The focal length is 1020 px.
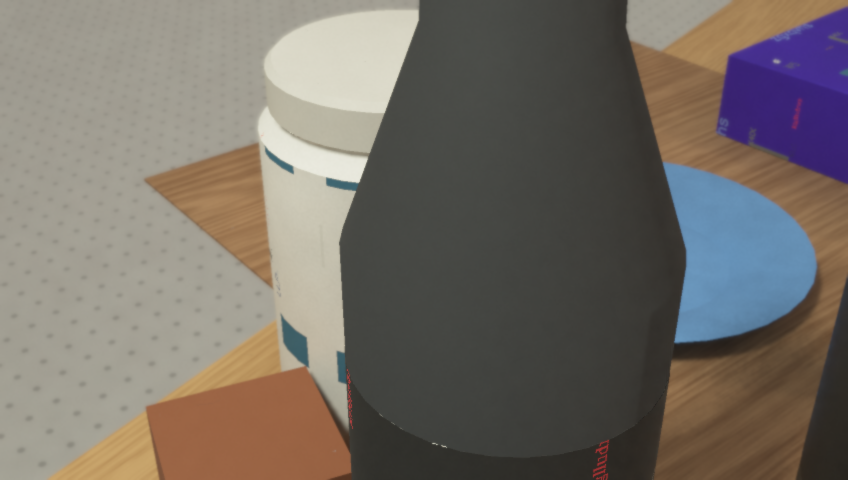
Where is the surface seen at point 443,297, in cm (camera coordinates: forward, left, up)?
(15.4, -0.3, -0.9)

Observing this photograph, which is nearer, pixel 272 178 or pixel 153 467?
pixel 272 178

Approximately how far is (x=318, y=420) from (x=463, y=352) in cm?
12.8

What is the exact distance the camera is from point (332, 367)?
0.291m

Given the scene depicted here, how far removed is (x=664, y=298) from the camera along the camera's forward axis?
161 mm

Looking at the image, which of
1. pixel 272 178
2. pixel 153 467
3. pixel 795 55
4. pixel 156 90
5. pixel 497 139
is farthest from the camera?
pixel 156 90

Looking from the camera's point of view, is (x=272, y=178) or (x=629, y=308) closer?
(x=629, y=308)

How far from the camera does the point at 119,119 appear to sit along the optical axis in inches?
84.17

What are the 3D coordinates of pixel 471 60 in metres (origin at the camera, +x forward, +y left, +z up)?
(0.146, -0.007, 0.026)

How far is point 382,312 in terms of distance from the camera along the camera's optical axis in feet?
0.528

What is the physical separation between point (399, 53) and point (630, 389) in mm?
140

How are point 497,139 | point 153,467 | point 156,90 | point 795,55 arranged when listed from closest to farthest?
point 497,139
point 153,467
point 795,55
point 156,90

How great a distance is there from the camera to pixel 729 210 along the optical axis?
438mm

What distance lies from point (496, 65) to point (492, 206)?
2.0cm

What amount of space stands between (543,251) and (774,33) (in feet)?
1.858

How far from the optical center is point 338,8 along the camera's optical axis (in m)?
2.738

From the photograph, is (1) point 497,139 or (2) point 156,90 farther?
(2) point 156,90

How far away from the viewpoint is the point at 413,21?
29.8cm

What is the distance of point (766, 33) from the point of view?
659 mm

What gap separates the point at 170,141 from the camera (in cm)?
204.7

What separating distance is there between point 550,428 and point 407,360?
0.083ft

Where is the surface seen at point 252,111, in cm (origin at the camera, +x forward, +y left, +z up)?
(217.0, 36.5, 27.4)

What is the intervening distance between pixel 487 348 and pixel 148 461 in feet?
0.676
